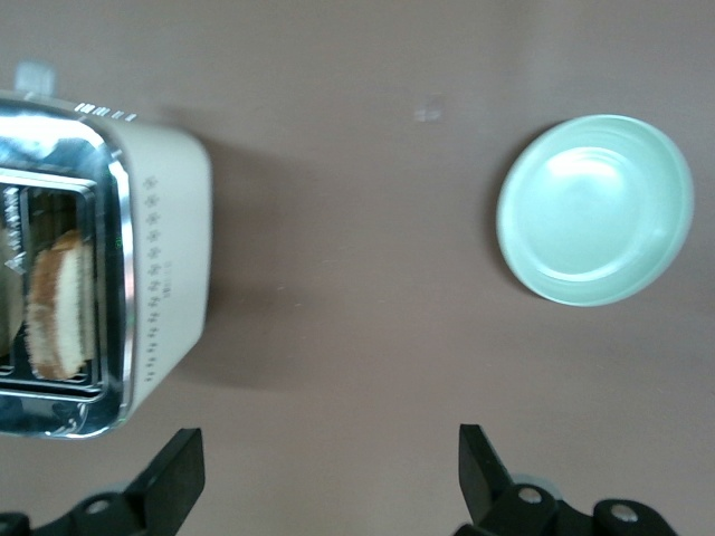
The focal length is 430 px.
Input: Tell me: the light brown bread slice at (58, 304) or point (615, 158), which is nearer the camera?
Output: The light brown bread slice at (58, 304), by the look of it.
